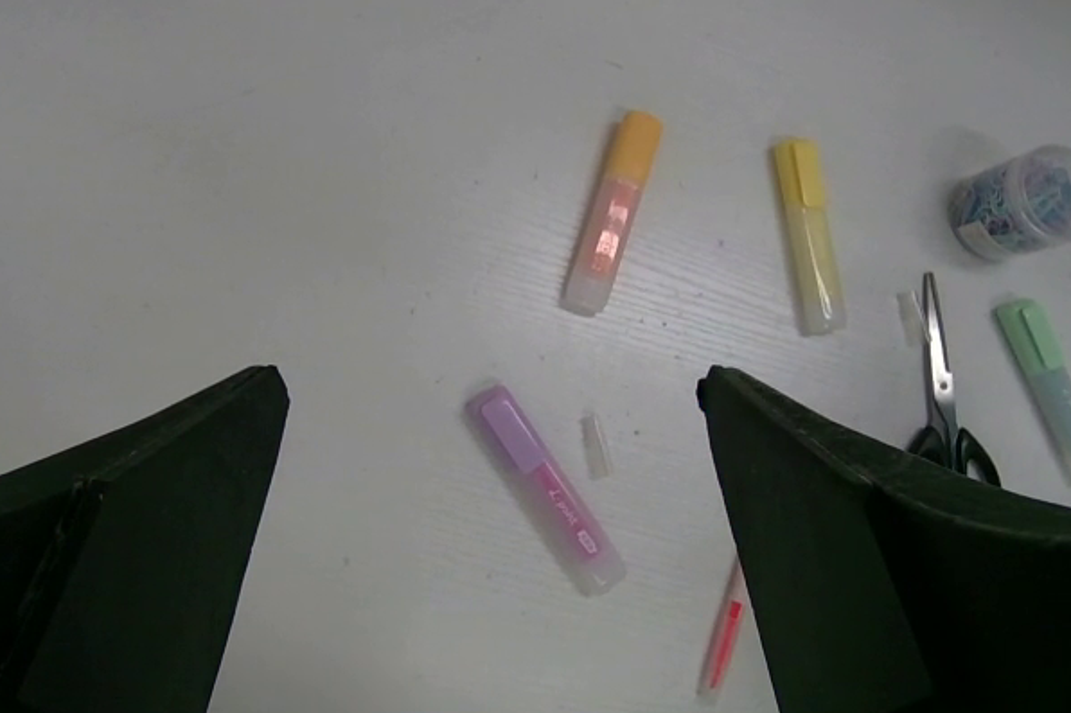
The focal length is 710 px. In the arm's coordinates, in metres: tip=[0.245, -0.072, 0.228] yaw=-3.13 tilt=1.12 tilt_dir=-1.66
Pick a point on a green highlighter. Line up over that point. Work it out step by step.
Green highlighter: at (1025, 322)
Going straight down, the gripper lands at: (425, 428)
Gap right in the image: about 0.362 m
Gap up in the image: about 0.064 m
Image right, in the arm's axes = (cos(yaw), sin(yaw)) = (cos(-3.13), sin(-3.13)) = (-1.000, -0.012)
Image up, in the arm's axes = (-sin(yaw), cos(yaw)) = (0.012, -1.000)
Move = gap right * image right + gap up * image up = 0.362 * (-1.000, -0.012) + 0.064 * (0.012, -1.000) = (-0.361, -0.068) m
Goal = tip + move = (0.245, -0.072) + (-0.361, -0.068) = (-0.116, -0.140) m
Length of the move = sqrt((-0.361)^2 + (-0.068)^2) = 0.367 m
Lined up already (within 0.02 m)? 0.367 >= 0.02, so no
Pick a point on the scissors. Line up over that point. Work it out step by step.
Scissors: at (940, 442)
Going straight down, the gripper lands at: (425, 428)
Gap right in the image: about 0.300 m
Gap up in the image: about -0.008 m
Image right, in the arm's axes = (cos(yaw), sin(yaw)) = (cos(-3.13), sin(-3.13)) = (-1.000, -0.012)
Image up, in the arm's axes = (-sin(yaw), cos(yaw)) = (0.012, -1.000)
Move = gap right * image right + gap up * image up = 0.300 * (-1.000, -0.012) + (-0.008) * (0.012, -1.000) = (-0.300, 0.004) m
Goal = tip + move = (0.245, -0.072) + (-0.300, 0.004) = (-0.055, -0.068) m
Length of the move = sqrt((-0.300)^2 + 0.004^2) = 0.300 m
Lined up already (within 0.02 m)? 0.300 >= 0.02, so no
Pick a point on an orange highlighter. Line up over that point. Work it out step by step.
Orange highlighter: at (637, 137)
Going straight down, the gripper lands at: (425, 428)
Gap right in the image: about 0.113 m
Gap up in the image: about 0.161 m
Image right, in the arm's axes = (cos(yaw), sin(yaw)) = (cos(-3.13), sin(-3.13)) = (-1.000, -0.012)
Image up, in the arm's axes = (-sin(yaw), cos(yaw)) = (0.012, -1.000)
Move = gap right * image right + gap up * image up = 0.113 * (-1.000, -0.012) + 0.161 * (0.012, -1.000) = (-0.111, -0.162) m
Goal = tip + move = (0.245, -0.072) + (-0.111, -0.162) = (0.134, -0.234) m
Length of the move = sqrt((-0.111)^2 + (-0.162)^2) = 0.196 m
Lined up already (within 0.02 m)? 0.196 >= 0.02, so no
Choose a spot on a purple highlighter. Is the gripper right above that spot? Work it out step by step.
Purple highlighter: at (597, 568)
Going straight down, the gripper lands at: (425, 428)
Gap right in the image: about 0.087 m
Gap up in the image: about -0.070 m
Image right, in the arm's axes = (cos(yaw), sin(yaw)) = (cos(-3.13), sin(-3.13)) = (-1.000, -0.012)
Image up, in the arm's axes = (-sin(yaw), cos(yaw)) = (0.012, -1.000)
Move = gap right * image right + gap up * image up = 0.087 * (-1.000, -0.012) + (-0.070) * (0.012, -1.000) = (-0.088, 0.069) m
Goal = tip + move = (0.245, -0.072) + (-0.088, 0.069) = (0.157, -0.003) m
Length of the move = sqrt((-0.088)^2 + 0.069^2) = 0.112 m
Lined up (within 0.02 m)? 0.112 >= 0.02, so no
